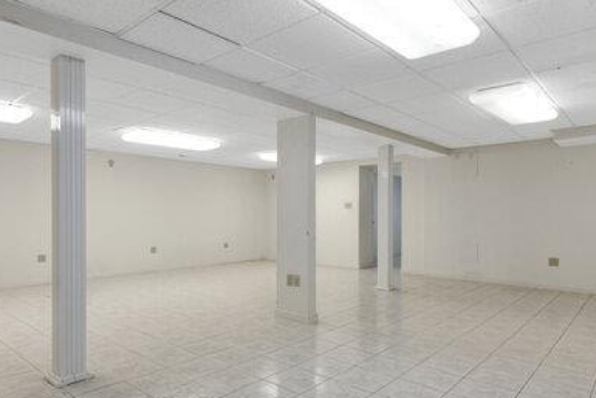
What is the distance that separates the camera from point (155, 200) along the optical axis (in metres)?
8.82

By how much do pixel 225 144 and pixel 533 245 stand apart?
5.70 m

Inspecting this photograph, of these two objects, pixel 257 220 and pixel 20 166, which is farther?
pixel 257 220

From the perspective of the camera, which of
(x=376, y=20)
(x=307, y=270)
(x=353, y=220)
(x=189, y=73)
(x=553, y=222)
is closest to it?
(x=376, y=20)

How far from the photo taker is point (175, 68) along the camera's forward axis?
327 centimetres

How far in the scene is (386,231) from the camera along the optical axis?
6949mm

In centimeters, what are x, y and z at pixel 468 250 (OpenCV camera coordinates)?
(326, 101, 816)

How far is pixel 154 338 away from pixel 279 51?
9.94ft

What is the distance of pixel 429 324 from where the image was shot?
15.8 feet

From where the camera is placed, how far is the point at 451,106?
193 inches

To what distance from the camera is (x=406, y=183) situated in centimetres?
902

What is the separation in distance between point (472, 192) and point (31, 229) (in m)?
8.22

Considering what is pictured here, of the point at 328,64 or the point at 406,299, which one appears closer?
the point at 328,64

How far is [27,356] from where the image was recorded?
3.37 m

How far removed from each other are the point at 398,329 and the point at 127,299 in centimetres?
387

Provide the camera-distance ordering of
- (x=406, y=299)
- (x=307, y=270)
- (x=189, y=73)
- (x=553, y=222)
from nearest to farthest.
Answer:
(x=189, y=73)
(x=307, y=270)
(x=406, y=299)
(x=553, y=222)

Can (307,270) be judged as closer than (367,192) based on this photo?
Yes

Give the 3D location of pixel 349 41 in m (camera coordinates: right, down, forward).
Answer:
(0.35, -1.13, 3.02)

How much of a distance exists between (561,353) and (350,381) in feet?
7.13

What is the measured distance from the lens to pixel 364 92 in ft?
14.1

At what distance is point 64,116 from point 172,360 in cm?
219

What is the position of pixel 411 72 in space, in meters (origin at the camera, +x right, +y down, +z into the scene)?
(0.97, -1.10, 3.71)

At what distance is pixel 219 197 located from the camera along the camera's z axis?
10251mm
